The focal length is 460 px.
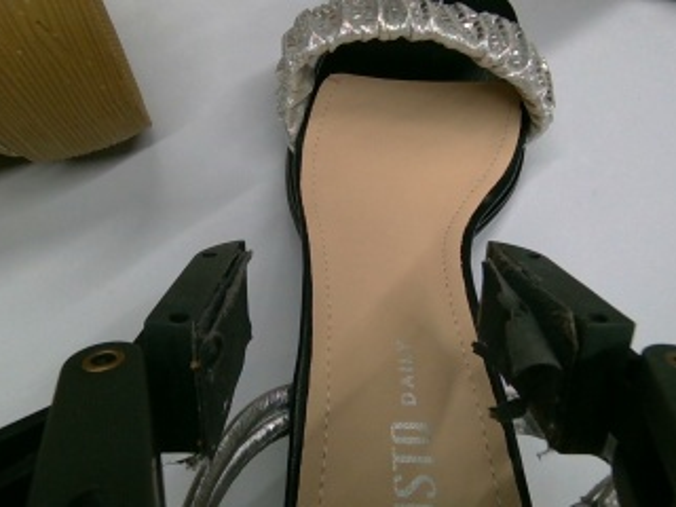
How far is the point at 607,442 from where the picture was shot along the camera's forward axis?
7.4 cm

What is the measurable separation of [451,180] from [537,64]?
5.0cm

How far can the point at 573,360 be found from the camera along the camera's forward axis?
2.79 inches

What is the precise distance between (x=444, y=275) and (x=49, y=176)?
0.14m

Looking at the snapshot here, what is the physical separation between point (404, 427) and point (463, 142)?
0.343ft

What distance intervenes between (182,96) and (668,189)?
0.20m

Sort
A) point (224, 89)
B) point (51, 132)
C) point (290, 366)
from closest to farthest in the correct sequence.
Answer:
point (51, 132) < point (290, 366) < point (224, 89)

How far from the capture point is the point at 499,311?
0.09 m

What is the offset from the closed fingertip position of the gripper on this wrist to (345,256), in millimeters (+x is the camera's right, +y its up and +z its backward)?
(-5, 7, -18)

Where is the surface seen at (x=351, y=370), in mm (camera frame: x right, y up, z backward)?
(3, -28, -110)

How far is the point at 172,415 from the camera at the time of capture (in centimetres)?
7.2

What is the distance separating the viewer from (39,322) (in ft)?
0.48

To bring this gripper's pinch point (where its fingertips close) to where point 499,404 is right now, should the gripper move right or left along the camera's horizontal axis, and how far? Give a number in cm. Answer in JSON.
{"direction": "right", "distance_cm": 2.5}

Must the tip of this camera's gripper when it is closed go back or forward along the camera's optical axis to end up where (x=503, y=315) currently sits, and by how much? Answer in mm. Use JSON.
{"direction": "back", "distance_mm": 23}

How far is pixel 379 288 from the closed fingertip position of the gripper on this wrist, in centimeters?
1.3

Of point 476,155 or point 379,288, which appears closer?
point 379,288

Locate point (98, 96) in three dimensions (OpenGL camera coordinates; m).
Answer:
(-0.065, 0.043, -0.122)

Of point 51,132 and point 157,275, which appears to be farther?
point 157,275

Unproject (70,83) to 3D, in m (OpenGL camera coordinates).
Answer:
(-0.068, 0.043, -0.115)

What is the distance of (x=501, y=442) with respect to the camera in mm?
91

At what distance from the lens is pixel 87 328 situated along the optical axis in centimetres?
14.6

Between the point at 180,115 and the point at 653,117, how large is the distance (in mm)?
200

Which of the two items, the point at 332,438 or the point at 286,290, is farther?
the point at 286,290

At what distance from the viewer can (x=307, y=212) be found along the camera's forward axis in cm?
14.1

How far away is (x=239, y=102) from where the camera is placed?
182 mm

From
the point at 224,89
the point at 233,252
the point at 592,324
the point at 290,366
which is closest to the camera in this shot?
the point at 592,324

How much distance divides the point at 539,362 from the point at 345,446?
46mm
